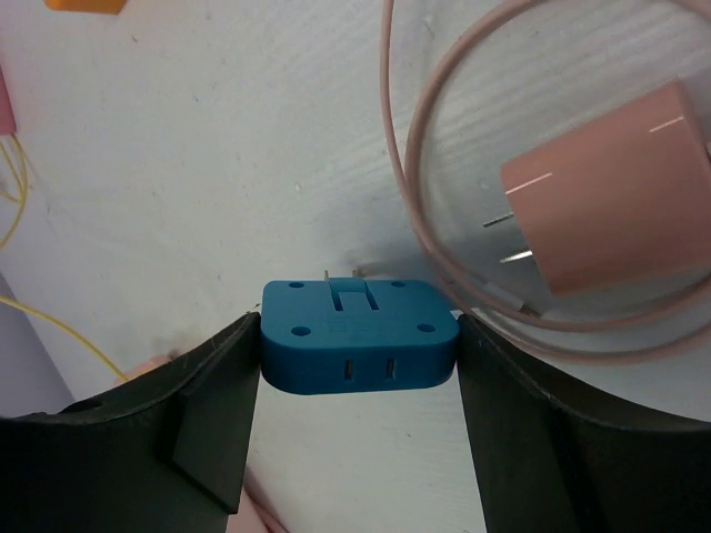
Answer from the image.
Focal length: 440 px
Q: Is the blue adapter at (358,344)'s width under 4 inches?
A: Yes.
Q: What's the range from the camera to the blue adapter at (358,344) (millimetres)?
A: Approximately 120 millimetres.
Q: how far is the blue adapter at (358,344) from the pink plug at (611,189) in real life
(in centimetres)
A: Approximately 7.3 centimetres.
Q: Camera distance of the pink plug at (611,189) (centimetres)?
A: Approximately 10.0 centimetres.
